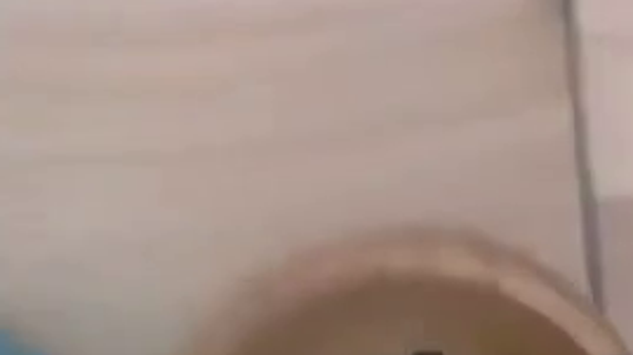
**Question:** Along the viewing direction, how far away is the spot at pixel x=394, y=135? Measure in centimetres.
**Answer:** About 23.2 cm.

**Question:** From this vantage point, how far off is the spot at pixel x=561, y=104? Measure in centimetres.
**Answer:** About 22.9 cm.

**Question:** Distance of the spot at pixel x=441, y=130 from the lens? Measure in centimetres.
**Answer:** About 23.1 cm.

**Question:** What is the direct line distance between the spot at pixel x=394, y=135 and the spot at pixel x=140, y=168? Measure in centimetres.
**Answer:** About 7.5 cm.

